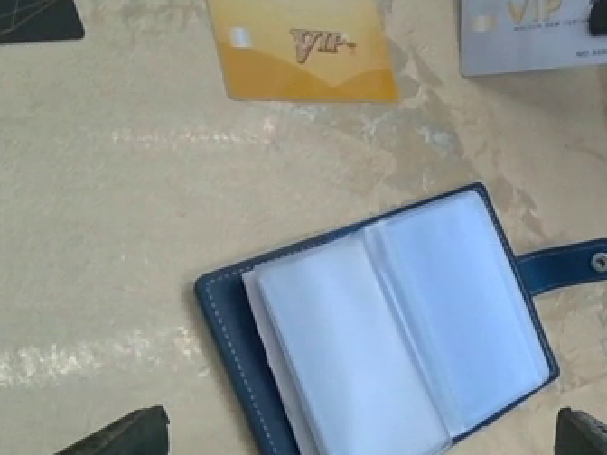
1. Which direction and how far sideways to align the fingertips with the gold card @ [291, 40]?
left: 1.4 inches
2. Which direction and how far sideways to align the fingertips with the silvery grey VIP card @ [524, 13]?
right: 2.8 inches
3. What is the remaining forward travel for the fingers to reach the wallet?
about 3.9 inches
4. Tell me how much farther the gripper must advance to line up with the silvery grey VIP card @ [524, 13].
about 10.1 inches
